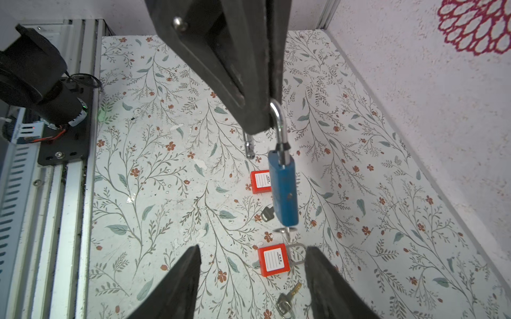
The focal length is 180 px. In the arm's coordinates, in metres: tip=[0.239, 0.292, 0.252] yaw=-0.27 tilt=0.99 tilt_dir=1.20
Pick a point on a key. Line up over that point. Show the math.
Key: at (284, 306)
Spot straight below the gripper: (230, 260)
Error right in the image ≈ 0.088 m
Error up in the image ≈ -0.060 m
Image right, in the arm's axes = (cos(yaw), sin(yaw)) = (cos(-0.27), sin(-0.27)) = (0.964, -0.267)
Image up, in the arm's axes = (-sin(yaw), cos(yaw)) = (0.267, 0.964)
Move = error right * image right + error up * image up = 0.088 * (0.964, -0.267) + (-0.060) * (0.267, 0.964) = (0.069, -0.081) m
Target = tip + move = (0.239, 0.292) + (0.069, -0.081) = (0.308, 0.211) m
Length of the move = sqrt(0.069^2 + (-0.081)^2) = 0.106 m
Lined up to begin with (within 0.02 m)? 0.106 >= 0.02, so no
